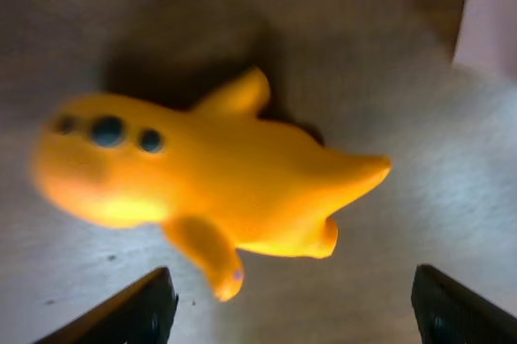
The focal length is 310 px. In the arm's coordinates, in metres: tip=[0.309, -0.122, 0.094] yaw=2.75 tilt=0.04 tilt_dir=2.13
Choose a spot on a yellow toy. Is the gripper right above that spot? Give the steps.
Yellow toy: at (207, 171)
Where the gripper would land: (291, 203)
Offset right in the picture ≈ -0.035 m
Offset up in the picture ≈ 0.014 m
Picture right, in the arm's axes = (cos(yaw), sin(yaw)) = (cos(2.75), sin(2.75)) = (-0.924, 0.382)
Picture up, in the arm's axes = (-sin(yaw), cos(yaw)) = (-0.382, -0.924)
Move = offset right * picture right + offset up * picture up = -0.035 * (-0.924, 0.382) + 0.014 * (-0.382, -0.924) = (0.027, -0.026) m
Goal = tip + move = (0.309, -0.122) + (0.027, -0.026) = (0.336, -0.148) m
Length of the move = sqrt(0.027^2 + (-0.026)^2) = 0.037 m
Lined up (within 0.02 m)? 0.037 >= 0.02, so no
